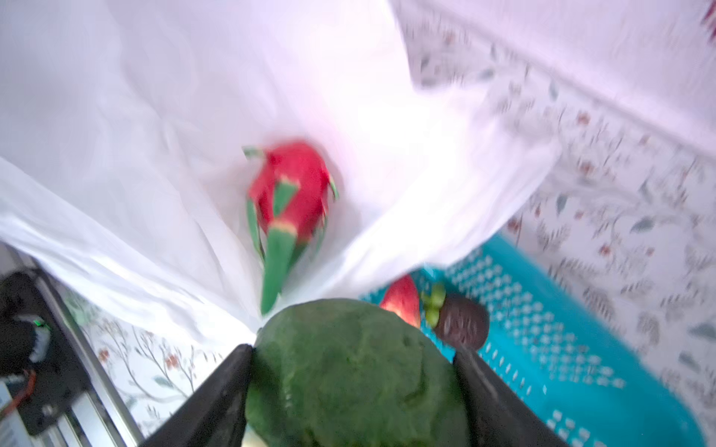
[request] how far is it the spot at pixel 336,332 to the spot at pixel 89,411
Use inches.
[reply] About 16.5 inches
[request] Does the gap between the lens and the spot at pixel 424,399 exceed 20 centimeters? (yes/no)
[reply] No
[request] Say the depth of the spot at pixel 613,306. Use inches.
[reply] About 11.5 inches
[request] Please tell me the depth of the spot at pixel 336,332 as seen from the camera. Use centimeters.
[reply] About 8.1 centimeters
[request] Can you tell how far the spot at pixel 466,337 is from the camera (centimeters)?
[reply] About 24.3 centimeters
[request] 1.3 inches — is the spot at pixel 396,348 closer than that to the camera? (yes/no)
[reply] No
